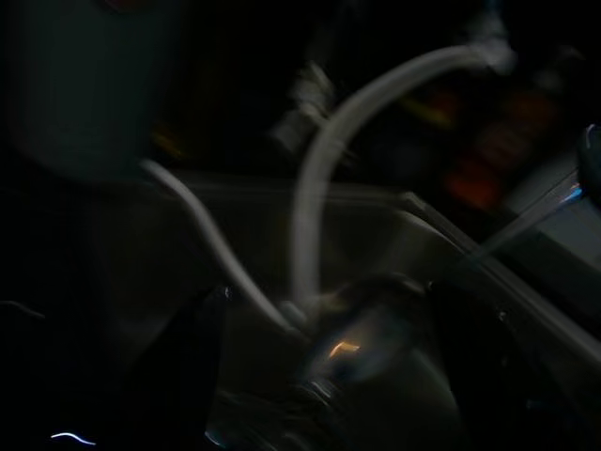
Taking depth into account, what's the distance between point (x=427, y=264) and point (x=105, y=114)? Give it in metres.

Roughly 0.487 metres.

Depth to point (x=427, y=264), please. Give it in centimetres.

59.6 centimetres from the camera.

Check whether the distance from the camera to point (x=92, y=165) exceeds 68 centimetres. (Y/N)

N

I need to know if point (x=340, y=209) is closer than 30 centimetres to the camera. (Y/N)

N

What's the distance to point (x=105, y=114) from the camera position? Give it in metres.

About 0.272 metres from the camera.

